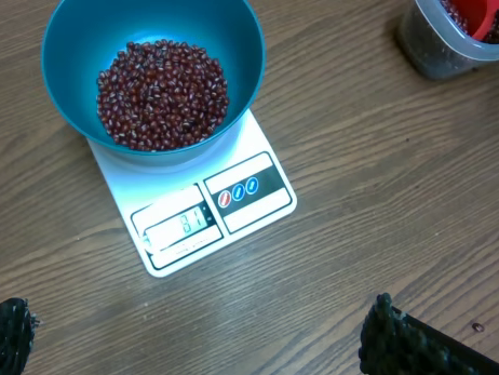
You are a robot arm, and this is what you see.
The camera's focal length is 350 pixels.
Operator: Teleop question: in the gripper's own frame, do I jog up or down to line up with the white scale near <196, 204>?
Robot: Down
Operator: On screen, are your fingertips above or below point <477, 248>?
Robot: Below
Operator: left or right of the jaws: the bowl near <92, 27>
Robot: Left
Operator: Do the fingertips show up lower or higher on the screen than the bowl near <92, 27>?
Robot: Lower
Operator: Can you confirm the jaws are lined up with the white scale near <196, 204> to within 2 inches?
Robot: No
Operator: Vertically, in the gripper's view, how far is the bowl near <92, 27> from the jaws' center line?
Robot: 2.8 inches up
